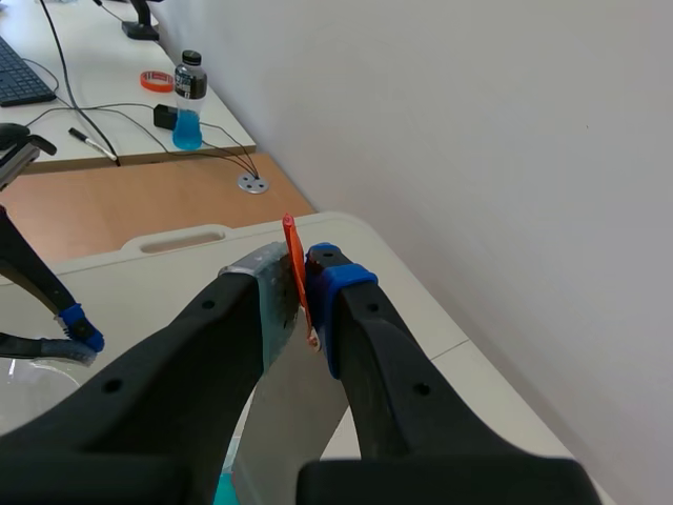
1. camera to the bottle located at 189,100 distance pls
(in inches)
35.5 inches
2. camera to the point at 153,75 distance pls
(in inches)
45.2 inches
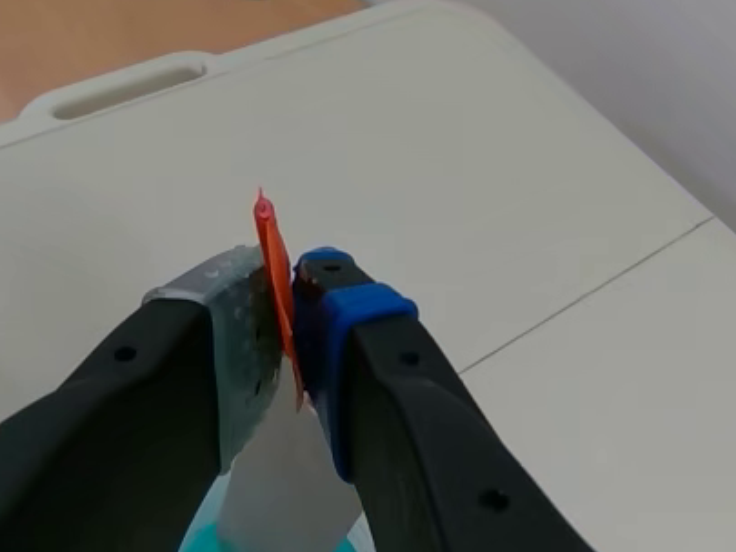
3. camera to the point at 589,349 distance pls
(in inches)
14.9 inches
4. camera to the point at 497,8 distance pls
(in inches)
27.7 inches
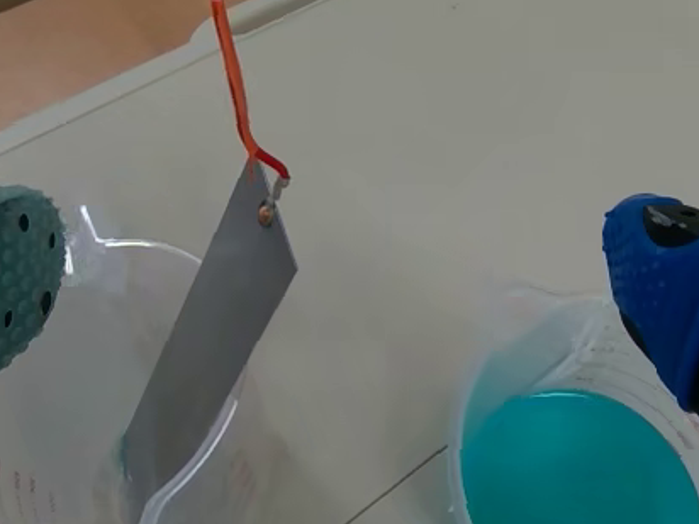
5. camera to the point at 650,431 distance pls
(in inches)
8.9 inches
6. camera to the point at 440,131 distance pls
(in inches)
13.1 inches
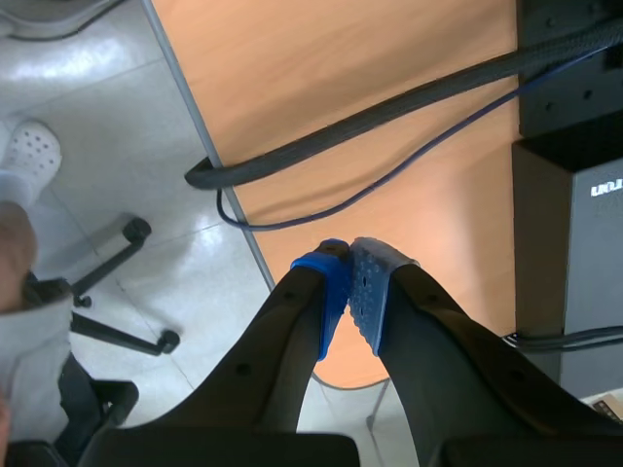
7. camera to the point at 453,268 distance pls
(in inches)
14.6 inches
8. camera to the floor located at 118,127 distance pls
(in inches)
37.4 inches
